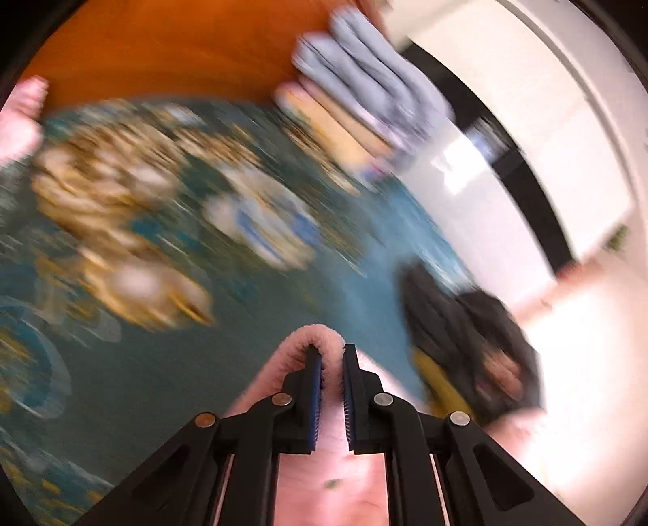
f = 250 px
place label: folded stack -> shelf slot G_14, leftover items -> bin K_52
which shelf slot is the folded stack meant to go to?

the folded stack should go to shelf slot G_14.

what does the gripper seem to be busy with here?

picking up or folding laundry

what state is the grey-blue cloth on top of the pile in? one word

folded

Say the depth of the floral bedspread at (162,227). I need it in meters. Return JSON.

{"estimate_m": 0.177}

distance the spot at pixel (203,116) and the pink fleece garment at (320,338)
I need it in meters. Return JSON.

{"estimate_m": 0.373}

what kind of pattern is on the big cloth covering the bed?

gold and white flowers

